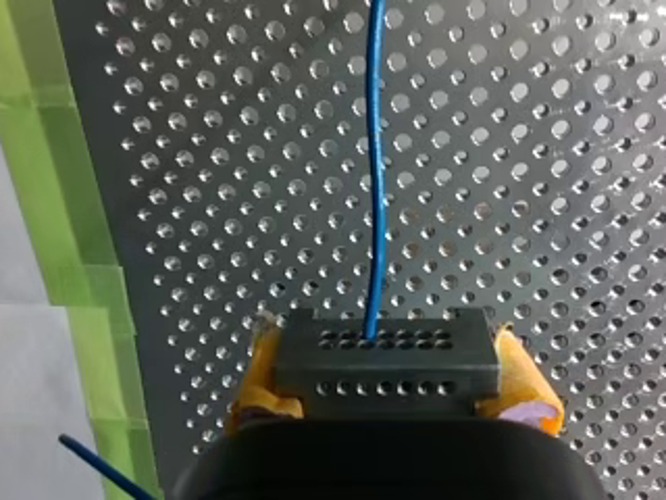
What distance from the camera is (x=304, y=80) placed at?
0.326m

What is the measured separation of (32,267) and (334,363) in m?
0.330

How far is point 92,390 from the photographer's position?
0.414m

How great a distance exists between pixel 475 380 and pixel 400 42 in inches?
9.31

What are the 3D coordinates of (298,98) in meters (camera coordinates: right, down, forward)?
(-0.018, -0.078, 0.330)

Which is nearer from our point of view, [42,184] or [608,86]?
[608,86]

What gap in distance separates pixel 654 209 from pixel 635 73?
7.0cm

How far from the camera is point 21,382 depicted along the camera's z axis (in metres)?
0.425

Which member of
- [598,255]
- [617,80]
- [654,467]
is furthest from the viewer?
[654,467]

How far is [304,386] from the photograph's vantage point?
0.116 meters

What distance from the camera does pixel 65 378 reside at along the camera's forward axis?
16.37 inches

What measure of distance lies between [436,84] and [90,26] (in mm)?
180

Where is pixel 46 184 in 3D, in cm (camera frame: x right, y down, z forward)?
(-16.2, -3.7, 37.0)

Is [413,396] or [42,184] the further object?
[42,184]

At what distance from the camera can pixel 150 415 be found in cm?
41.4

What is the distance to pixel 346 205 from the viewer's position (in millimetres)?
344

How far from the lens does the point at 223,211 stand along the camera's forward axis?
358 millimetres

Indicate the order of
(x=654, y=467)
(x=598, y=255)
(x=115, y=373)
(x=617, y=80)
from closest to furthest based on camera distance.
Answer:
(x=617, y=80)
(x=598, y=255)
(x=654, y=467)
(x=115, y=373)

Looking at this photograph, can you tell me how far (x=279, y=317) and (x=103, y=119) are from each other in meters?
0.145

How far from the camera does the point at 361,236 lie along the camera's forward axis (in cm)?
35.1

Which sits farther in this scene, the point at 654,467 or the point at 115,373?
the point at 115,373

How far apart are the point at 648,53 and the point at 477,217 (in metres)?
0.113

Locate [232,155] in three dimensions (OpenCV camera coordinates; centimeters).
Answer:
(-5.4, -5.1, 34.6)
